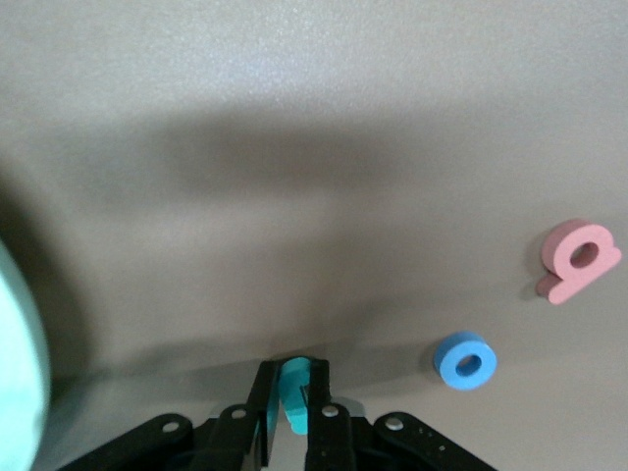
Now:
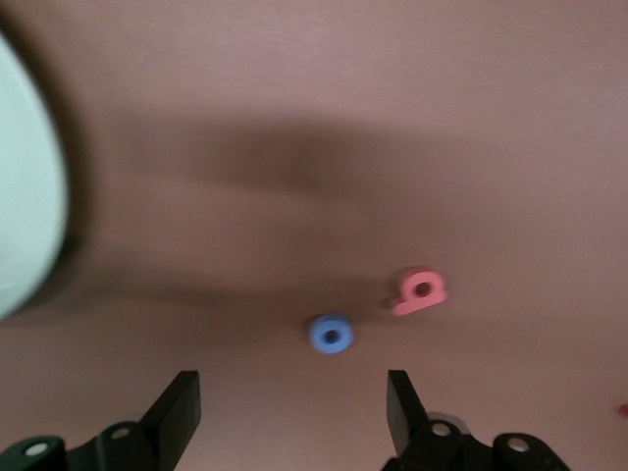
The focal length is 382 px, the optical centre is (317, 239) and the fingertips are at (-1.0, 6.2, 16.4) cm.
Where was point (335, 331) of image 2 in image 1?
[472, 355]
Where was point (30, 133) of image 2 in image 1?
out of view
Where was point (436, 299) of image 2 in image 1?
[607, 263]
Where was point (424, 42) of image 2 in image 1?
out of view
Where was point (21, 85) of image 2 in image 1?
out of view
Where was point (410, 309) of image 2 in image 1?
[574, 289]
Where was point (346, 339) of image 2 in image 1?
[492, 360]
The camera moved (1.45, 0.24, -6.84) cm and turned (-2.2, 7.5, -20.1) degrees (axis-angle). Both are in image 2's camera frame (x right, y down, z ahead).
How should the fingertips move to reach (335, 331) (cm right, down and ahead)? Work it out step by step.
Same point in image 1: (472, 355)
Lens distortion: small
Corrected for the turn = (472, 355) rotated by (2.2, -7.5, 20.1) degrees = (372, 371)
Disparity in y = 371 - 331 = 40 px
Pixels from centre = 371 - 239 = 132 px
Depth = (focal length · move down - pixels from centre · move ahead) / disparity = (382 · 0.24 - 132 · (-6.84)) / 40 = (91.68 - (-902.88)) / 40 = 994.56 / 40 = 24.9 cm
Right of the camera = (x - centre x) · depth / focal length = (335 - 317) · 24.9 / 382 = 1.2 cm
Down from the camera = (y - centre y) · depth / focal length = (331 - 239) · 24.9 / 382 = 6.0 cm
From the fingertips = (right, down, depth) - fingertips = (1.2, 6.0, 24.9) - (-1.0, 6.2, 16.4) = (2.2, -0.2, 8.5) cm
Is that point where the fingertips would close? no
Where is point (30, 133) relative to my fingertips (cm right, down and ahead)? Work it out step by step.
Same point in image 1: out of view, so can't triangulate
Depth ≈ 17.1 cm
Right of the camera ≈ -13.0 cm
Down from the camera ≈ -4.8 cm
From the fingertips = (right, down, depth) - fingertips = (-13.0, -4.8, 17.1) - (-1.0, 6.2, 16.4) = (-12.0, -11.0, 0.7) cm
Is that point where the fingertips would close? no
